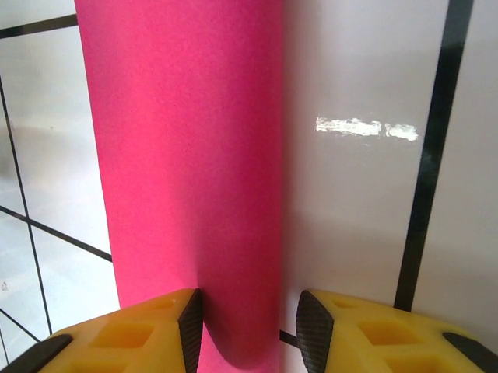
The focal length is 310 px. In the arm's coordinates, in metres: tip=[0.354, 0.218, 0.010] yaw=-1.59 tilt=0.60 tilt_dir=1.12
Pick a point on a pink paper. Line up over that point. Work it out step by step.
Pink paper: at (184, 74)
Going straight down, the gripper lands at: (255, 303)
Gap right in the image ≈ -0.012 m
Gap up in the image ≈ 0.066 m
Image right, in the arm's axes = (cos(yaw), sin(yaw)) = (cos(-1.59), sin(-1.59)) = (-0.019, -1.000)
Image up, in the arm's axes = (-sin(yaw), cos(yaw)) = (1.000, -0.019)
Move = gap right · image right + gap up · image up = -0.012 · (-0.019, -1.000) + 0.066 · (1.000, -0.019) = (0.066, 0.011) m
Goal = tip + move = (0.354, 0.218) + (0.066, 0.011) = (0.420, 0.229) m
Distance to move = √(0.066² + 0.011²) = 0.067 m
Lined up already (within 0.02 m)? 0.067 ≥ 0.02, so no
